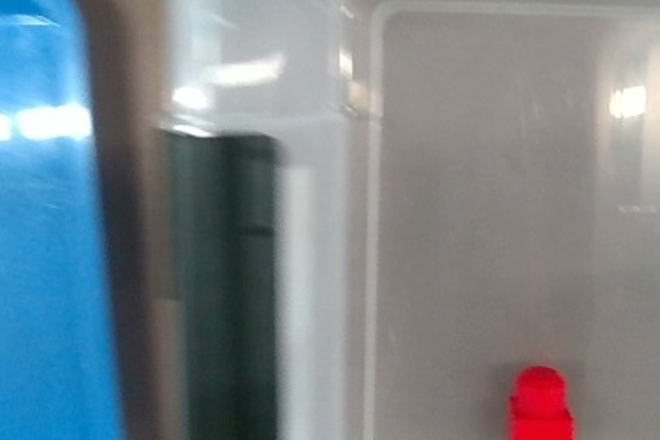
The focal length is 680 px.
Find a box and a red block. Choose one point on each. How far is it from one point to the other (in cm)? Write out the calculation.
Box: pixel (530, 48), depth ≈ 35.4 cm
Red block: pixel (542, 426), depth ≈ 34.9 cm
Offset in the image plane ≈ 19.5 cm
Depth offset = 35.4 − 34.9 = 0.5 cm
Total distance = √(offset in the image plane² + depth offset²) = √(19.5² + 0.5²) = 19.5 cm
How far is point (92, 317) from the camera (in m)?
0.358
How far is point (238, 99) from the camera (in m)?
0.215
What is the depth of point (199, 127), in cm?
19.5
